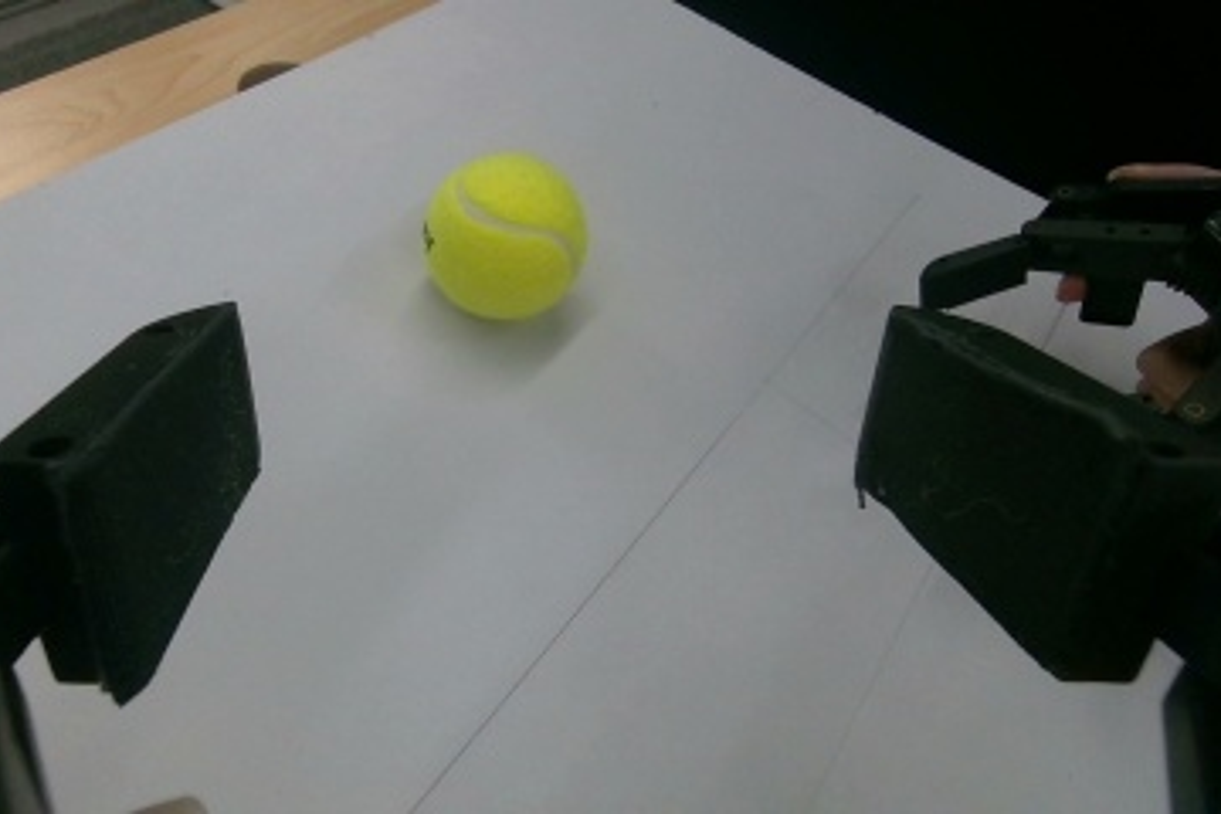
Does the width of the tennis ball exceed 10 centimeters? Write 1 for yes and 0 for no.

0

